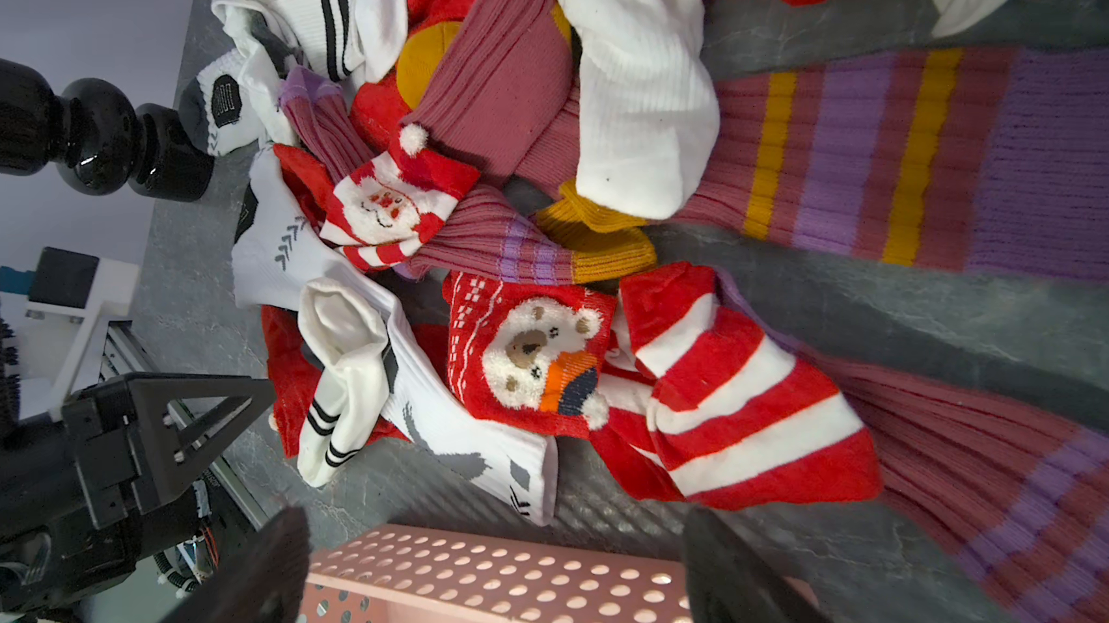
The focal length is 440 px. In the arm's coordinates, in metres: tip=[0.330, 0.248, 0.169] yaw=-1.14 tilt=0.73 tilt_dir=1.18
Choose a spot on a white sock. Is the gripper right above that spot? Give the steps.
White sock: pixel (650, 118)
Going straight down, the gripper lands at: (639, 412)
Error right in the image ≈ 0.009 m
Error up in the image ≈ 0.128 m
Image right, in the arm's axes = (cos(yaw), sin(yaw)) = (cos(-1.14), sin(-1.14)) = (0.418, -0.909)
Image up, in the arm's axes = (-sin(yaw), cos(yaw)) = (0.909, 0.418)
Move = error right · image right + error up · image up = 0.009 · (0.418, -0.909) + 0.128 · (0.909, 0.418) = (0.120, 0.045) m
New position = tip + move = (0.330, 0.248) + (0.120, 0.045) = (0.450, 0.293) m
Distance to move = √(0.120² + 0.045²) = 0.128 m
Lined up (within 0.02 m)? 0.128 ≥ 0.02, so no
